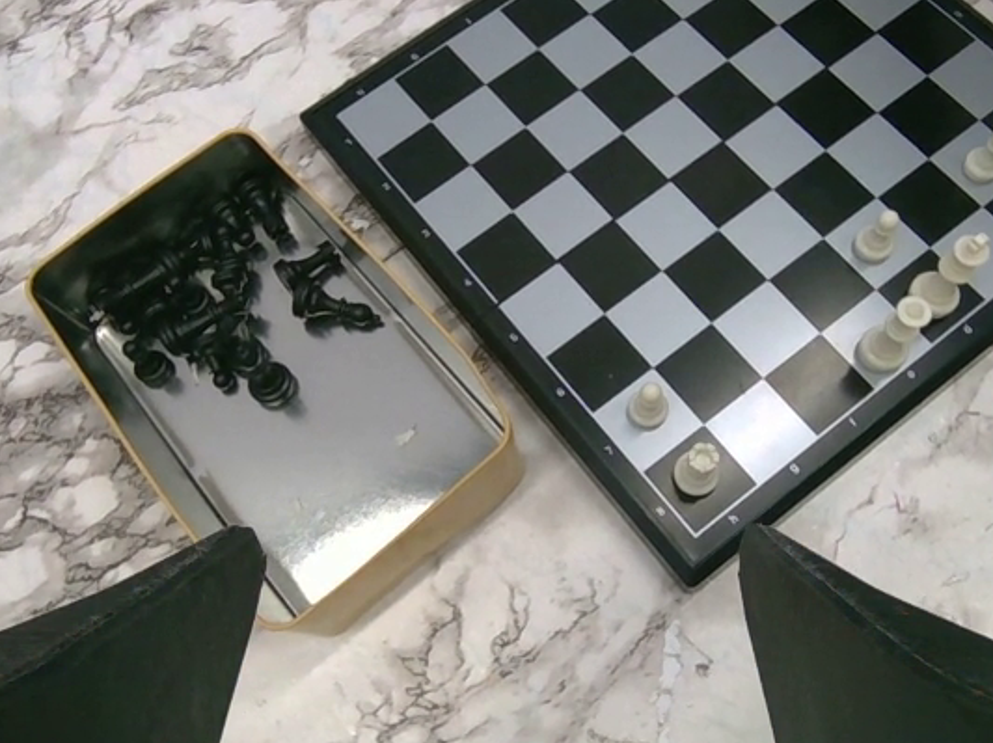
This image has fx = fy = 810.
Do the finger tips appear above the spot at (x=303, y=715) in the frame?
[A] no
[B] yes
B
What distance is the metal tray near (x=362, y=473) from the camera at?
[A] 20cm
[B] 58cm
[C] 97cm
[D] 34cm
D
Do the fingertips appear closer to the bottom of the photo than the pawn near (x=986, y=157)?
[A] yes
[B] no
A
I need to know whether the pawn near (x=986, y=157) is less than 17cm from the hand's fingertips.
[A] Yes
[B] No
B
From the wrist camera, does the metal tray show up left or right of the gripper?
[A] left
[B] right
A
